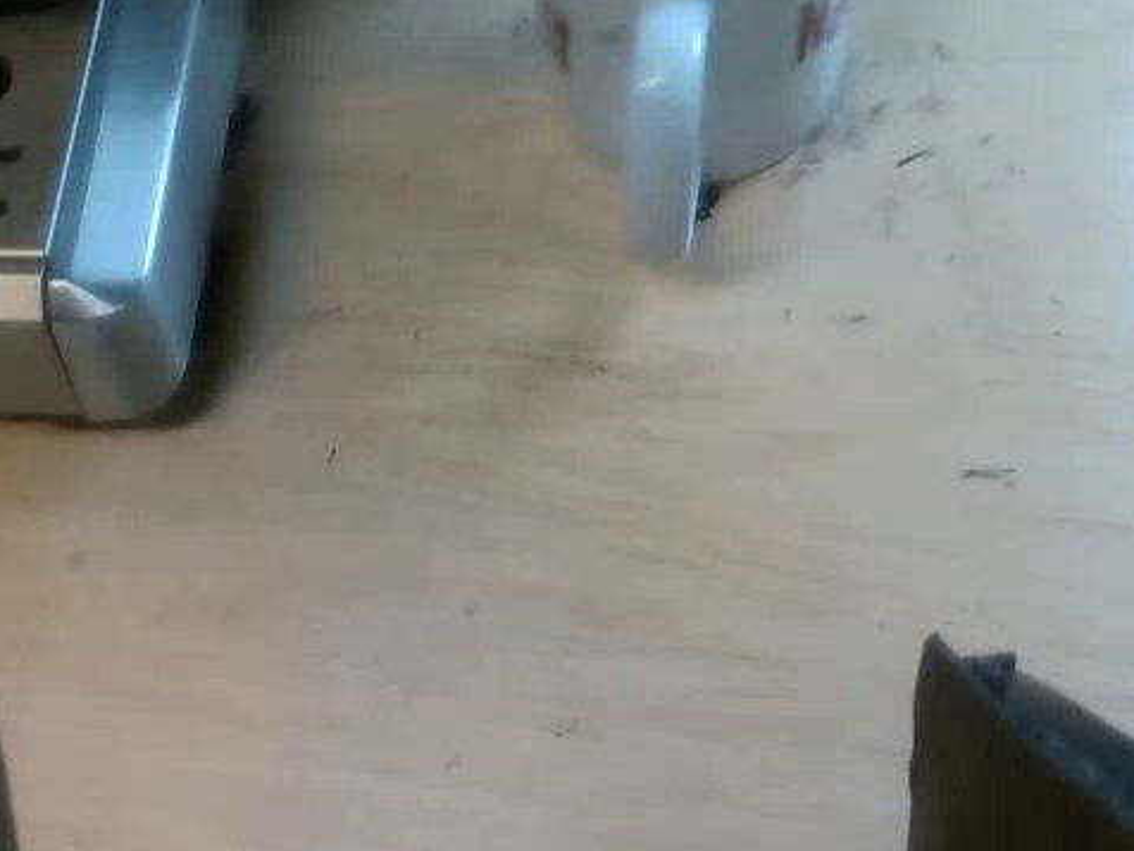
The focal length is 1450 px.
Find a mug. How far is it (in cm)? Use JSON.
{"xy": [692, 44], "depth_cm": 32.1}
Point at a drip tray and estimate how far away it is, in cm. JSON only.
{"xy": [134, 187], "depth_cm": 36.1}
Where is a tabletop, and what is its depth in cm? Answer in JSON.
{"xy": [489, 616], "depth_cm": 36.0}
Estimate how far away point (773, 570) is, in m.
0.35
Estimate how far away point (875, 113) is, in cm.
40.1
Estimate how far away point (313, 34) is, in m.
0.44
